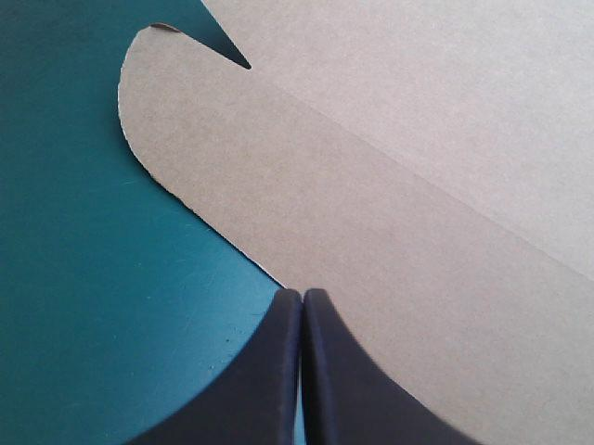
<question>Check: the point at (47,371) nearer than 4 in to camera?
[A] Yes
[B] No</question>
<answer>B</answer>
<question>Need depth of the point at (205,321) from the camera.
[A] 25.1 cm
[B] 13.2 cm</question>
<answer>A</answer>
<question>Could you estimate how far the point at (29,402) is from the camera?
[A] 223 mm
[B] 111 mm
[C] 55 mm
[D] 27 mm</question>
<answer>A</answer>
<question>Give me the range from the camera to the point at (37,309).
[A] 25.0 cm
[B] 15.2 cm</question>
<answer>A</answer>
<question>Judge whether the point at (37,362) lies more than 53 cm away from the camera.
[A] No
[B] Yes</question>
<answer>A</answer>
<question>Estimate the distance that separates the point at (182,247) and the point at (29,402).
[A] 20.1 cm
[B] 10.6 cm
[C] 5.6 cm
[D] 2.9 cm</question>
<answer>B</answer>
